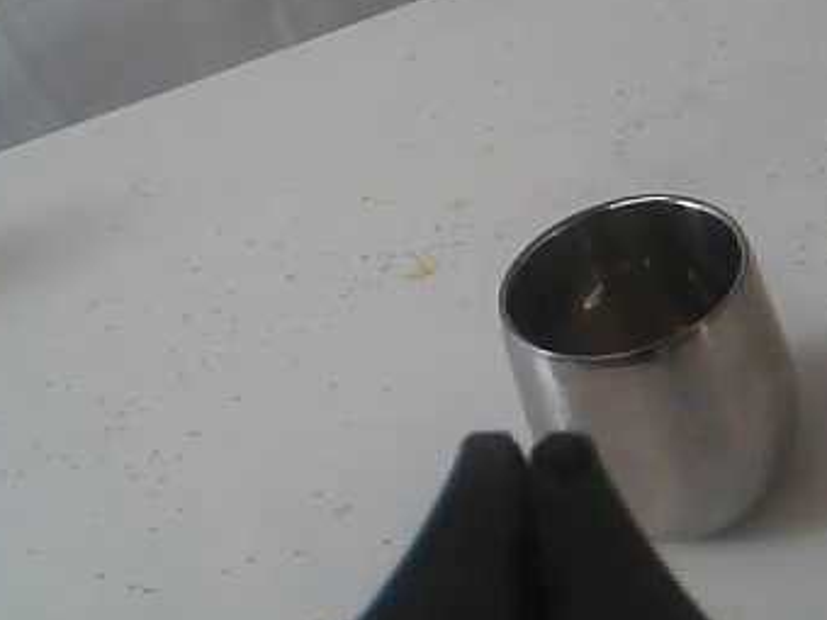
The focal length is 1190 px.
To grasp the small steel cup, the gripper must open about 72 mm.
